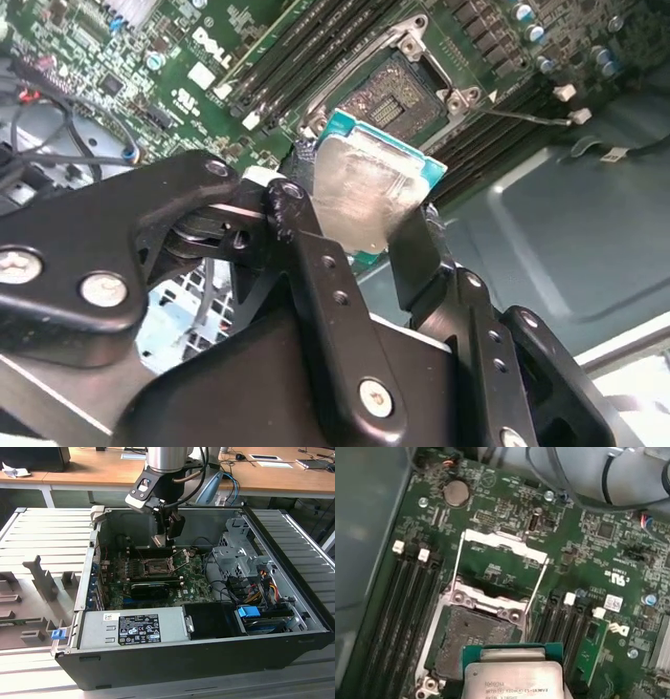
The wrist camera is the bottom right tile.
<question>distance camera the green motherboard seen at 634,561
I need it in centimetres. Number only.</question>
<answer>28.5</answer>
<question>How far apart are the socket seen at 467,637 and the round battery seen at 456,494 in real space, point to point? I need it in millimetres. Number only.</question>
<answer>112</answer>
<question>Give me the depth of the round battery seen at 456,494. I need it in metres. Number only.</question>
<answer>0.283</answer>
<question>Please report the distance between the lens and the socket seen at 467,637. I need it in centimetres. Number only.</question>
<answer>28.1</answer>
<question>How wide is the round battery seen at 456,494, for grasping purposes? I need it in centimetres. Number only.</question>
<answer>2.1</answer>
